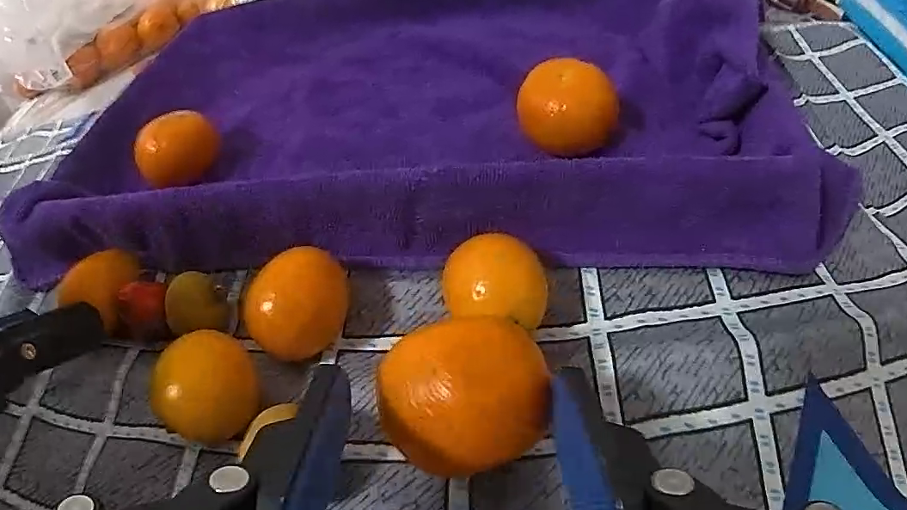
the large orange width across: 3.8cm
